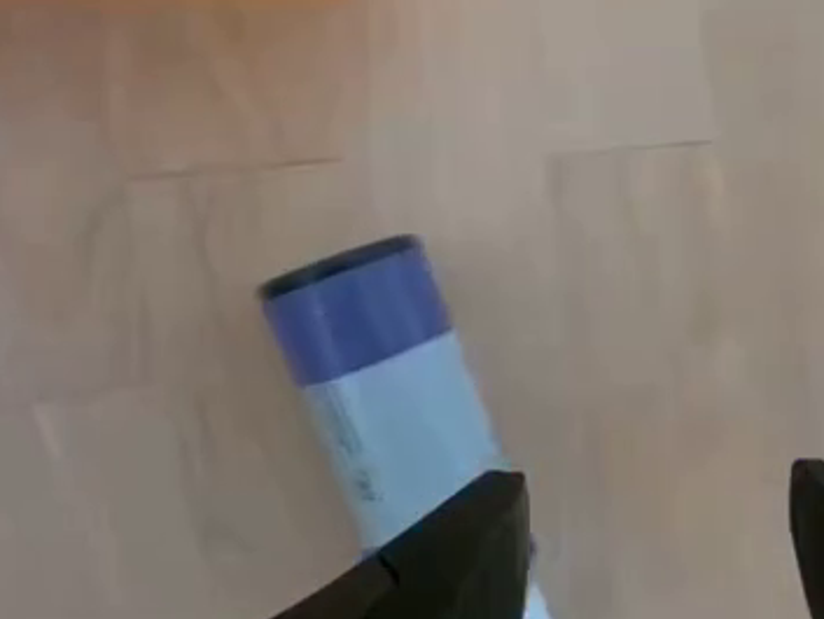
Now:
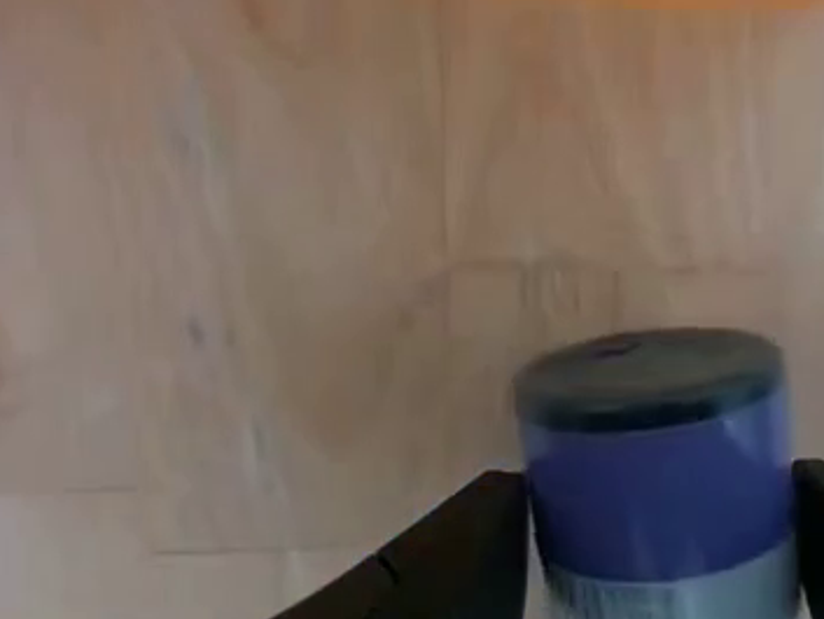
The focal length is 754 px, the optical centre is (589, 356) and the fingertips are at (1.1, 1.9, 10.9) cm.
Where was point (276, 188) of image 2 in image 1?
out of view
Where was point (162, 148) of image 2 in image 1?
out of view
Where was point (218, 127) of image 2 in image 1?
out of view
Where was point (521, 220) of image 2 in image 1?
[171, 146]
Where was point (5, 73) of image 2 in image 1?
out of view
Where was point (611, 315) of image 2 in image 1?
[249, 205]
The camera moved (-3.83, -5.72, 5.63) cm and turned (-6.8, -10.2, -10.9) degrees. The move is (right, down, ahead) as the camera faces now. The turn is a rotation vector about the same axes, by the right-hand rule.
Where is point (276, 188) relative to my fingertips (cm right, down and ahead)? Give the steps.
Match in image 1: out of view, so can't triangulate
Estimated depth ≈ 10.1 cm
Right of the camera = (x - centre x) · depth / focal length = (276 - 589) · 10.1 / 754 = -4.2 cm
Down from the camera = (y - centre y) · depth / focal length = (188 - 356) · 10.1 / 754 = -2.3 cm
From the fingertips = (right, down, depth) - fingertips = (-4.2, -2.3, 10.1) - (1.1, 1.9, 10.9) = (-5.3, -4.2, -0.8) cm
If I closed now, would that point be between the fingertips? no
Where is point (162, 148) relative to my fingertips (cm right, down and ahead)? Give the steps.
Match in image 1: out of view, so can't triangulate
Estimated depth ≈ 9.9 cm
Right of the camera = (x - centre x) · depth / focal length = (162 - 589) · 9.9 / 754 = -5.6 cm
Down from the camera = (y - centre y) · depth / focal length = (148 - 356) · 9.9 / 754 = -2.7 cm
From the fingertips = (right, down, depth) - fingertips = (-5.6, -2.7, 9.9) - (1.1, 1.9, 10.9) = (-6.7, -4.6, -1.0) cm
If I closed now, would that point be between the fingertips? no
